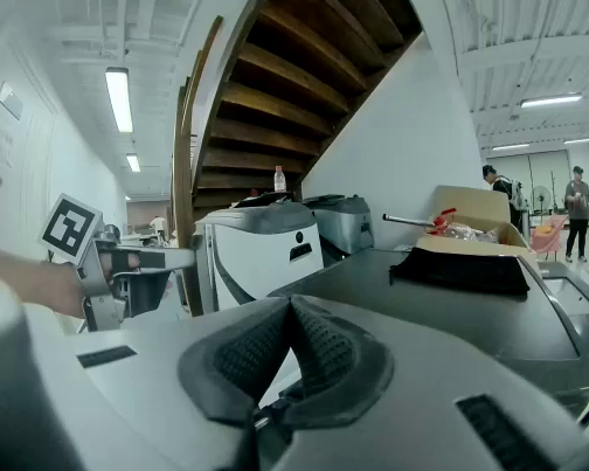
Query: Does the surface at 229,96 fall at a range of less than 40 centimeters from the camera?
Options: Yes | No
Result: No
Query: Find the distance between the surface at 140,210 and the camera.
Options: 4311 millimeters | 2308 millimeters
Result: 4311 millimeters
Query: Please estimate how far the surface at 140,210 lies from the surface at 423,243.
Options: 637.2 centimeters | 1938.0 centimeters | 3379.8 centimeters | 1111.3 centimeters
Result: 637.2 centimeters
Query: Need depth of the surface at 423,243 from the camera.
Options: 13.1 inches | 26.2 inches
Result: 26.2 inches
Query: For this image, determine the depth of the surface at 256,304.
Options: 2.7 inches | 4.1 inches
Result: 4.1 inches
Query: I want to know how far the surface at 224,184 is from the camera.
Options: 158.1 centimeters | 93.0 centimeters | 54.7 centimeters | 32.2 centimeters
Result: 158.1 centimeters
